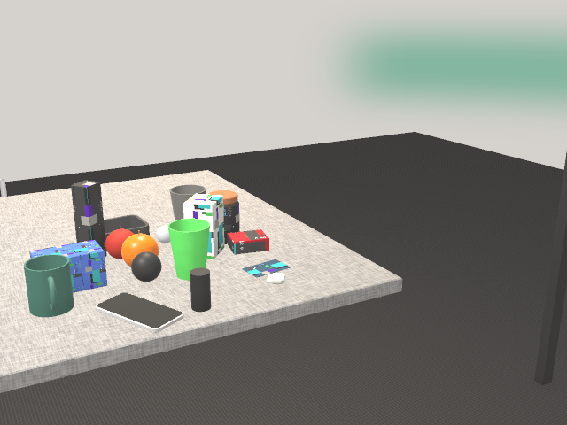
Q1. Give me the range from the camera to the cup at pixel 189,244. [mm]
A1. 1231

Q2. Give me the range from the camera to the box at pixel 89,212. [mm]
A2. 1309

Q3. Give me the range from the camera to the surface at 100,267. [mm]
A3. 1220

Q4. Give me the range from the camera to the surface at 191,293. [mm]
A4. 1134

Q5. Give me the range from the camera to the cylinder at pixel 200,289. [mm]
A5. 1124

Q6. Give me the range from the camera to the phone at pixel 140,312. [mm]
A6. 1116

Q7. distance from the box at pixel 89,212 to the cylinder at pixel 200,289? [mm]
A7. 340

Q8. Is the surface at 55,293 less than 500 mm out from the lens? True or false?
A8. False

